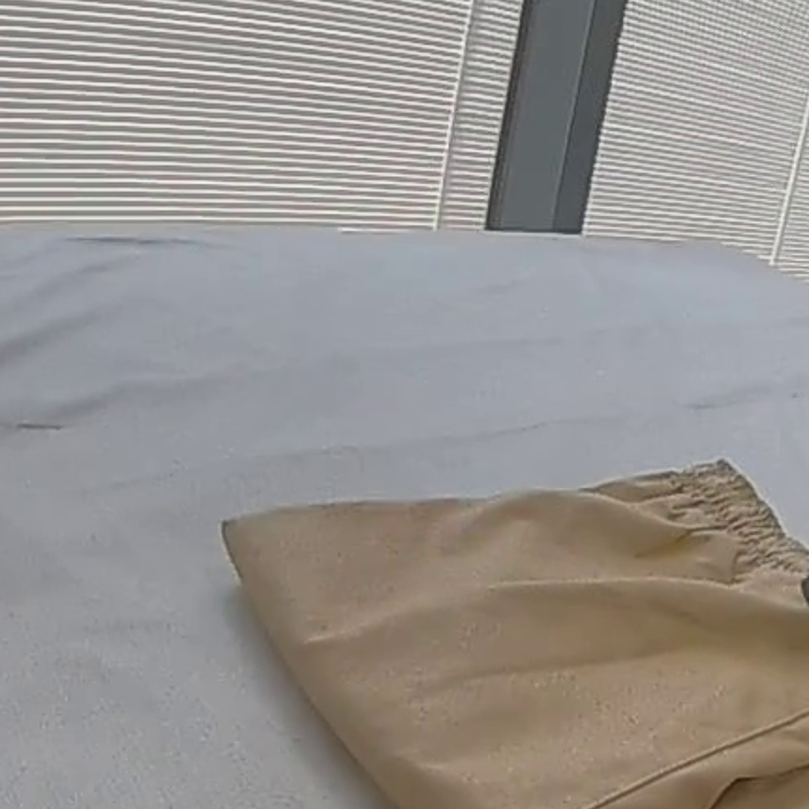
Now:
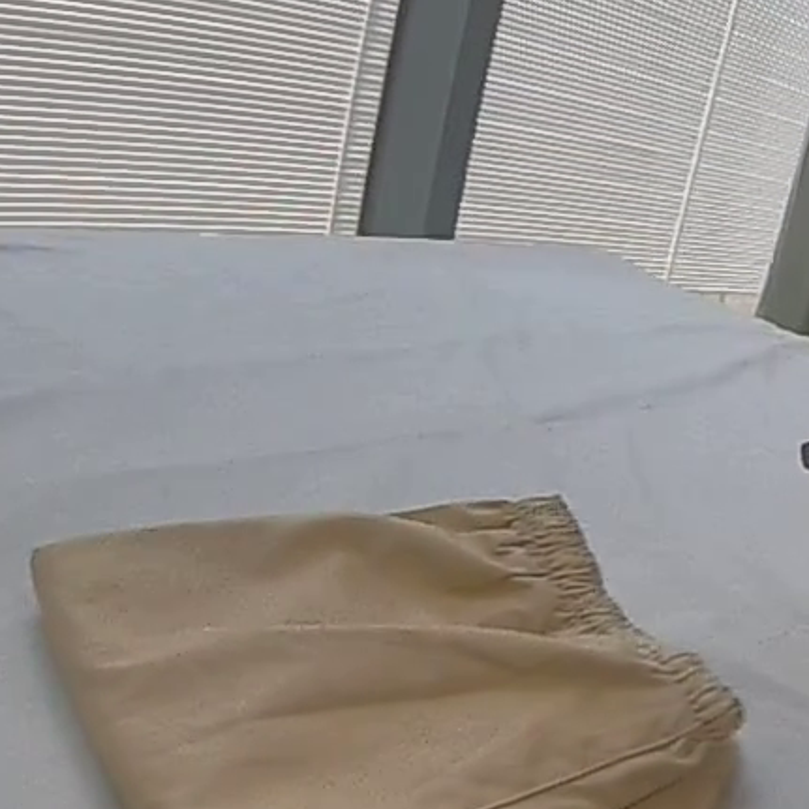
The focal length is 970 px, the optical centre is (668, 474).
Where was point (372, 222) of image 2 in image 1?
[501, 218]
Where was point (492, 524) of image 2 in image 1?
[667, 492]
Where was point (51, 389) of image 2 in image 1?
[216, 375]
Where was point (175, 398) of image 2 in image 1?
[338, 384]
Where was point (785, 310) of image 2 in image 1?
out of view
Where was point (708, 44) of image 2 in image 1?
out of view
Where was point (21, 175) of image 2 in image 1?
[157, 176]
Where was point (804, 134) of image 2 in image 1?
out of view
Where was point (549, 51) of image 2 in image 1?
[668, 50]
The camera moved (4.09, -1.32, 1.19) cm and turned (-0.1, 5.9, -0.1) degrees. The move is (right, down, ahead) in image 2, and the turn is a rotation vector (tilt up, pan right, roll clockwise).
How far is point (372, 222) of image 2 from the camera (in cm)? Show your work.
In image 1: (501, 218)
Lens distortion: too large to triangulate
Depth ≈ 151.1 cm
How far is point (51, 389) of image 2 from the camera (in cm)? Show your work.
In image 1: (216, 375)
Lens distortion: too large to triangulate
Depth ≈ 59.7 cm
